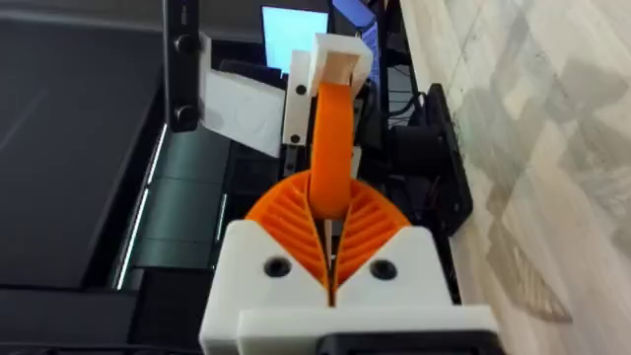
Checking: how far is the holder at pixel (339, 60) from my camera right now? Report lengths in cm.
Along the camera's viewing axis, the holder at pixel (339, 60) is 23.1 centimeters out.

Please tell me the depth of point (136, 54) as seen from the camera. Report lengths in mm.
Measured from the camera, point (136, 54) is 3426 millimeters away.

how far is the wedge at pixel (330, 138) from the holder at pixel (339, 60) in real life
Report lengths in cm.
The distance from the holder at pixel (339, 60) to the wedge at pixel (330, 138) is 10.1 centimeters.

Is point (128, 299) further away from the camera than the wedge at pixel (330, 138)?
yes

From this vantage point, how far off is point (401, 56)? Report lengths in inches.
The distance from the camera to point (401, 56) is 38.9 inches.

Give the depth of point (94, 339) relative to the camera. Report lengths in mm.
The range from the camera to point (94, 339) is 2028 millimeters.

